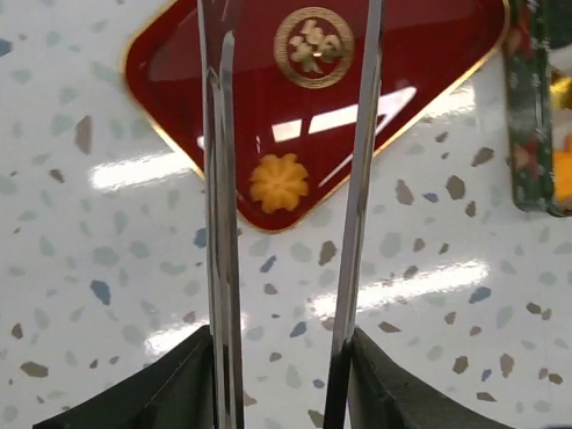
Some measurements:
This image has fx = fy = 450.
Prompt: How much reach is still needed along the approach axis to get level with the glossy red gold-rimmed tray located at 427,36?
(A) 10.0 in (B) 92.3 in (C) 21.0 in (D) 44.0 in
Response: A

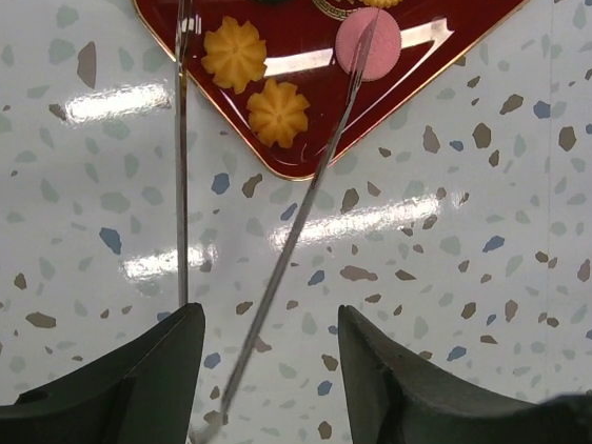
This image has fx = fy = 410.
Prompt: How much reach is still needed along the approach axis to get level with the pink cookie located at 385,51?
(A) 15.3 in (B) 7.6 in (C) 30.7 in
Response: B

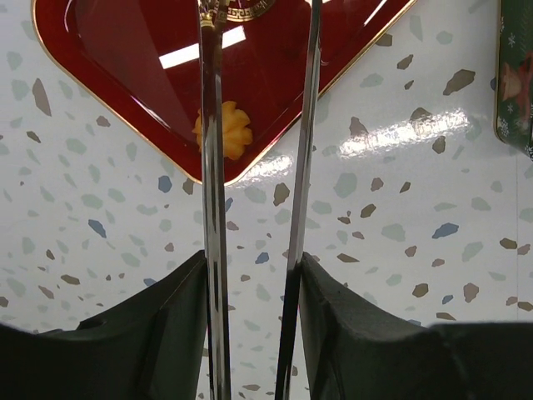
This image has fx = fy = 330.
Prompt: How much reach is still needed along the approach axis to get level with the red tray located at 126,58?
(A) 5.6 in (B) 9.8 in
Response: A

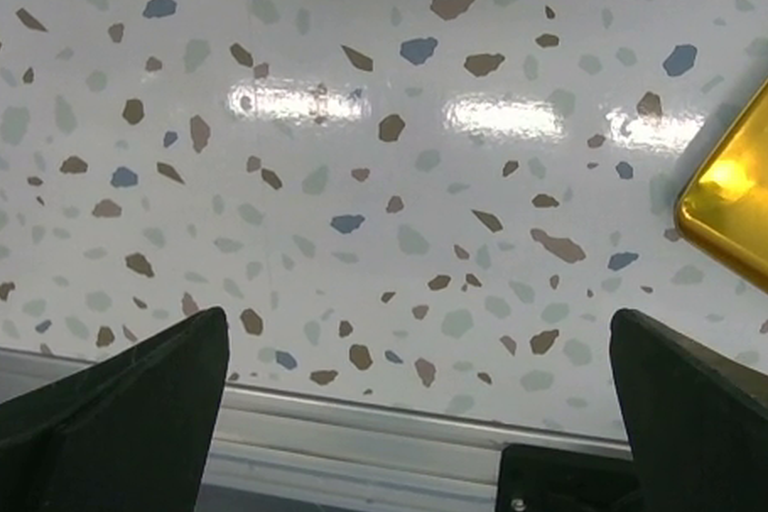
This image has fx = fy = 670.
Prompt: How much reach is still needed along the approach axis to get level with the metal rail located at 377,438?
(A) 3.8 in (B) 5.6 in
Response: A

